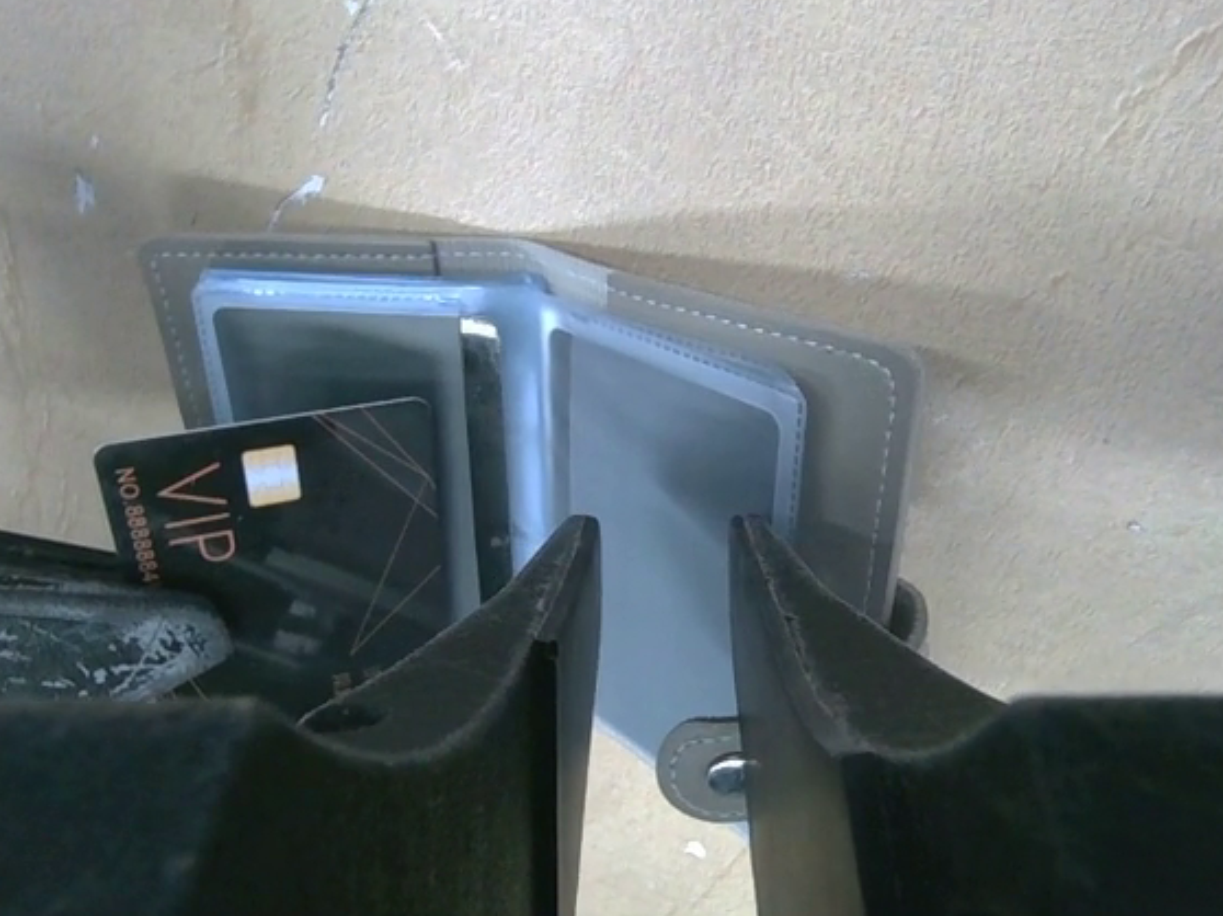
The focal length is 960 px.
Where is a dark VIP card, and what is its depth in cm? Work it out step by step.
Position in the image: (277, 513)
Edge pixels: (160, 585), (444, 542)
Apparent size = √((444 - 160)² + (585 - 542)²) = 287 px
Physical size ≈ 4.9 cm
Distance = focal length · physical size / apparent size = 960 · 4.9 / 287 = 16.4 cm
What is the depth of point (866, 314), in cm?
17.2
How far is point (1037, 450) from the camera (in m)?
0.176
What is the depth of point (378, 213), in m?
0.186
